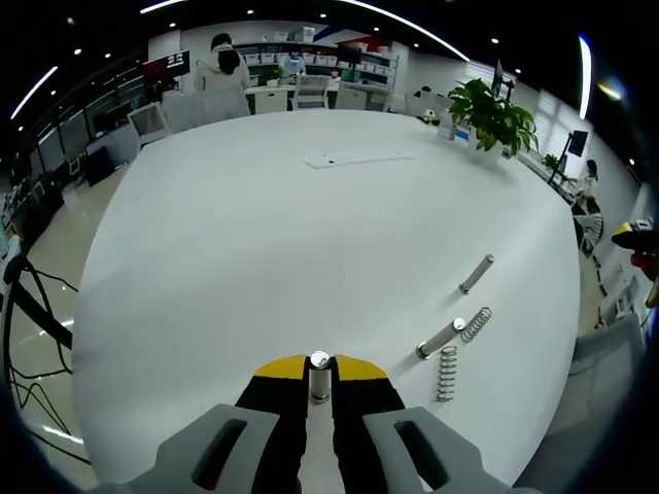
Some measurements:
Q1. Need depth of the spot at (296, 148) from the camera. In centimeters, please. Digits only.
A1. 46.0

Q2. Determine whether the spot at (374, 126) is located at a distance greater than 170 cm from the camera. Return a boolean.
A2. false

Q3. From the camera's point of view, how much farther is the spot at (432, 187) than the spot at (318, 419), in centimeters? Digits only.
A3. 25.8

Q4. distance camera the spot at (455, 257)
In centimeters, please. Digits only.
A4. 25.8

Q5. Straight-line distance, the spot at (432, 187) to the spot at (197, 211), in centimeters? Digits only.
A5. 43.2

Q6. Work out how far the spot at (197, 211) is from the camera's viewpoint. In centimeters, please. Digits only.
A6. 28.2

